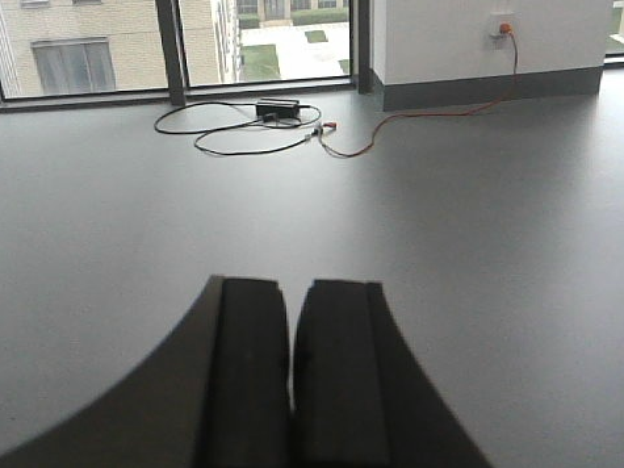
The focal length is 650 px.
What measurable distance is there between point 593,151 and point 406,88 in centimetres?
73.9

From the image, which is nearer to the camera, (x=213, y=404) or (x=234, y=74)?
(x=213, y=404)

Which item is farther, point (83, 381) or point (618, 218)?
point (618, 218)

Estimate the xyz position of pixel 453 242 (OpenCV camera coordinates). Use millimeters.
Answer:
(381, 20, 1750)

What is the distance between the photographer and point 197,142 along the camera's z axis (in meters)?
2.40

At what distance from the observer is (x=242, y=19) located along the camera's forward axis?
107.27 inches

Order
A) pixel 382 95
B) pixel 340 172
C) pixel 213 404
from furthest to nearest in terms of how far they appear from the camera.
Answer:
pixel 382 95 > pixel 340 172 > pixel 213 404

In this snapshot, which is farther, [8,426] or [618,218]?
[618,218]

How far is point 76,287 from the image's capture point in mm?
1629

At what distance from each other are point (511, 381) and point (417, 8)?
158.6cm

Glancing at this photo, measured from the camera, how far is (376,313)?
0.392 feet

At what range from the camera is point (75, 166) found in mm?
2277

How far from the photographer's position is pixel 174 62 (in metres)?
2.69

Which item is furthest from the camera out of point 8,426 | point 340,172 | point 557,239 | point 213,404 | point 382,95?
point 382,95

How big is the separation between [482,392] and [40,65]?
7.736 ft

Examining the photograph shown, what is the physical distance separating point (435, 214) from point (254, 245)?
533 mm

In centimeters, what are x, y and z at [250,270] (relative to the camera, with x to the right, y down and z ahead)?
(-15.8, 9.2, 166.8)

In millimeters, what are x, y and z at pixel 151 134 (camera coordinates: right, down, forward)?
(-633, -394, 2492)

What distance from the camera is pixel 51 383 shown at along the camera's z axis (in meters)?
1.34

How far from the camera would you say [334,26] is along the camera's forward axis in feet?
9.07

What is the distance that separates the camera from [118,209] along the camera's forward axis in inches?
77.72

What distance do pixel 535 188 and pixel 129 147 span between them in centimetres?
144.4

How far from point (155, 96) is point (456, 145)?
136.3 cm
